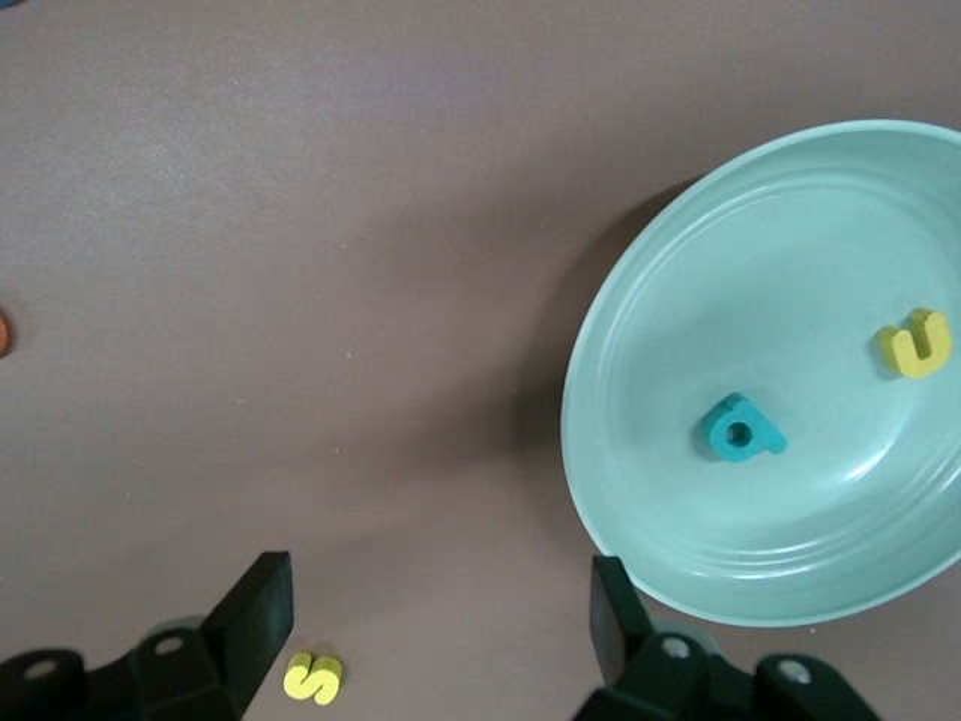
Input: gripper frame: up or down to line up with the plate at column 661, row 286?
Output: up
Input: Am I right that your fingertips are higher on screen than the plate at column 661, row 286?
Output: no
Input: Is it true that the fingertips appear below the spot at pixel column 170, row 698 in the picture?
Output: no
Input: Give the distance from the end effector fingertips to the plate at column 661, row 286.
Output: 127mm
